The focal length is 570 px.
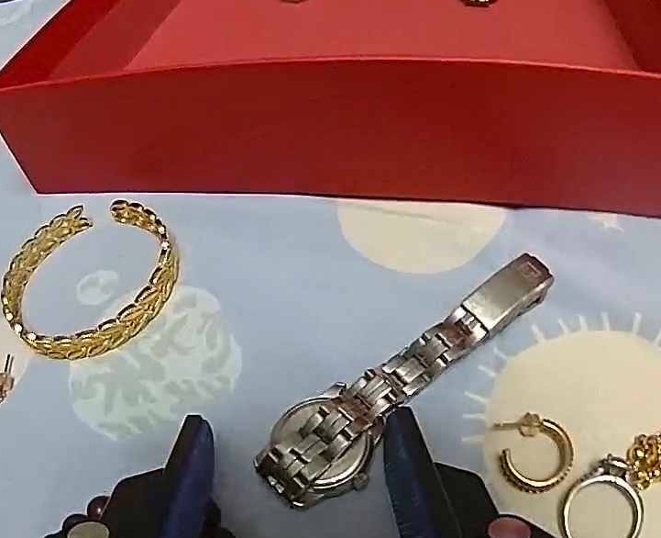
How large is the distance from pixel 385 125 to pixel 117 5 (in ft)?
0.552

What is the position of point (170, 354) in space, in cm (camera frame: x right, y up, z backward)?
(-4.3, -2.3, -14.7)

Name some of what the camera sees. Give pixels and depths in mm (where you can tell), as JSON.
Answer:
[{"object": "silver watch", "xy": [386, 391], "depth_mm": 130}, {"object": "gold cuff bracelet", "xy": [93, 280]}, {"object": "red tray", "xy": [368, 124], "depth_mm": 151}, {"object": "ring", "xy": [600, 505]}]

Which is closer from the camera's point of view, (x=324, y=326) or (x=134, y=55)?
(x=324, y=326)

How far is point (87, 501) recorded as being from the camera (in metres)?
0.121

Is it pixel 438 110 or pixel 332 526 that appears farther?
pixel 438 110

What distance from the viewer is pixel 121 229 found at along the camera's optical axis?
0.589 ft

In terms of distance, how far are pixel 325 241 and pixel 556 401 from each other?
79mm

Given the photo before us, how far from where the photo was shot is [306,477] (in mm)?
119

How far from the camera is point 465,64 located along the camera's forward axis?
13.0 cm

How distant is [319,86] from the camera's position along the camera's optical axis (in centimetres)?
14.4

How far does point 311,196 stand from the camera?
0.178m

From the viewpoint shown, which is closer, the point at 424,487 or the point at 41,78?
the point at 424,487

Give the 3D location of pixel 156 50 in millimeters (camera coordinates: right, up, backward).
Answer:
(-85, 109, -257)

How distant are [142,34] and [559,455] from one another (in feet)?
0.860

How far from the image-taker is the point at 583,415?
0.124m

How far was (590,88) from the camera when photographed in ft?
0.418

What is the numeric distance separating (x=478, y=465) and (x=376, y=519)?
0.026 m
